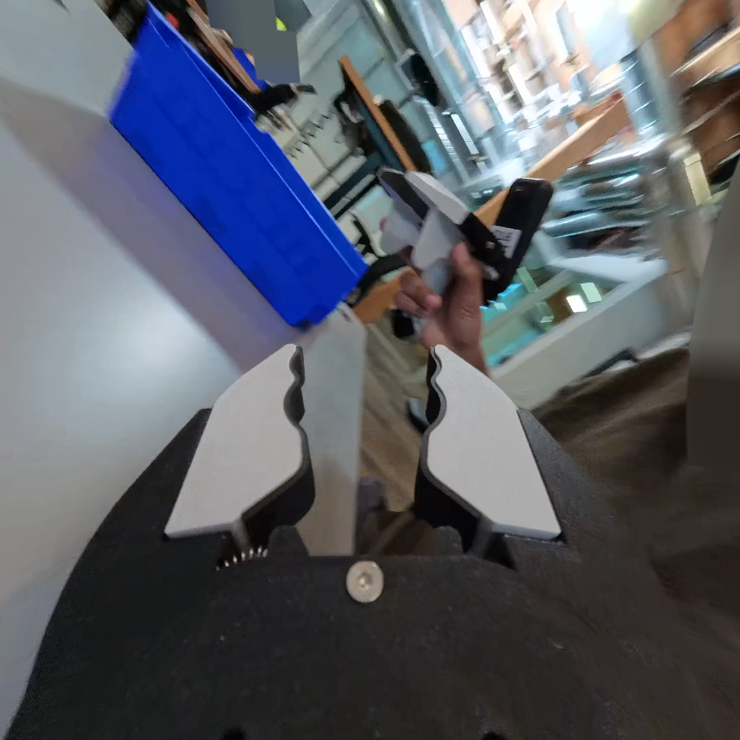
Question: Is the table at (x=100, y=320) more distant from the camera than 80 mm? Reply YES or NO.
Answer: YES.

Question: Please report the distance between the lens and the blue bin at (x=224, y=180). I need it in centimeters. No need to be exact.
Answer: 31 cm.

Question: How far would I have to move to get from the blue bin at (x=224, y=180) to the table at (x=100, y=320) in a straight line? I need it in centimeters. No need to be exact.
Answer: My estimate is 22 cm.

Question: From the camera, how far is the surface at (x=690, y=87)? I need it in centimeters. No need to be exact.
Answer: 202 cm, roughly.

